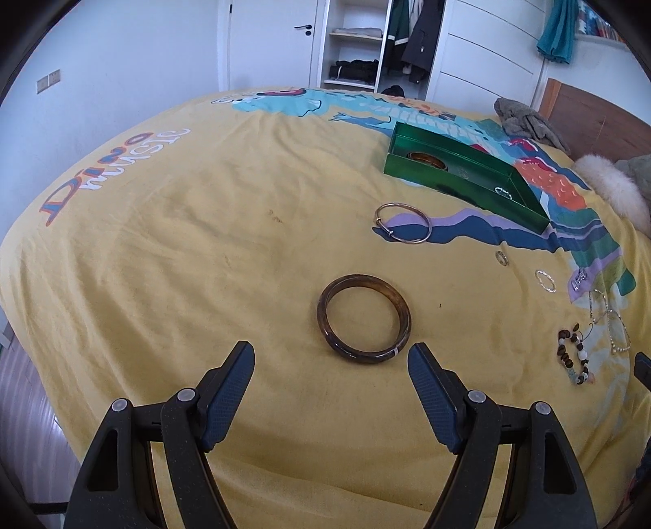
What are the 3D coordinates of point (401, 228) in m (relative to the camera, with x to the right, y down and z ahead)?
(0.079, -0.054, 0.271)

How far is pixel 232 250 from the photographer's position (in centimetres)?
21.7

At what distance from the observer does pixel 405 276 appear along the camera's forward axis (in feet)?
0.74

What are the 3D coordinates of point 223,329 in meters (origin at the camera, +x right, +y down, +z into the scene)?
(-0.081, 0.039, 0.172)

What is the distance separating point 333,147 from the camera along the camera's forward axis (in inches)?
15.01

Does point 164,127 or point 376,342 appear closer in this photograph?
point 376,342

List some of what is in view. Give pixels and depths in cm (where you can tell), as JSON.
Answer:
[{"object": "brown glossy bangle", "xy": [363, 320]}, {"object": "green shallow tray", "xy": [459, 185], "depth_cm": 31.6}, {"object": "thin metal bangle", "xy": [402, 223]}, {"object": "yellow printed bedspread", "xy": [203, 227], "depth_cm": 23.0}]

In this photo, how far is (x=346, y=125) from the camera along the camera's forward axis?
1.543 feet

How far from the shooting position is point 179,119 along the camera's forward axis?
522mm

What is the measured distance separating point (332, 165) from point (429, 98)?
1.44 metres

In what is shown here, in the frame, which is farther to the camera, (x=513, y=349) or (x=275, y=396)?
(x=513, y=349)

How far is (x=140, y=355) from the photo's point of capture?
142mm

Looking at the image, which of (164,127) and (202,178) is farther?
(164,127)

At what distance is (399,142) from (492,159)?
0.740 feet

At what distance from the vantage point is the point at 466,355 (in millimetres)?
177

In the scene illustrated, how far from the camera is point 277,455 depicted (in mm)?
123

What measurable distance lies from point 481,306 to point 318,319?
155 mm

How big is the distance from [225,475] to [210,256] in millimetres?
178
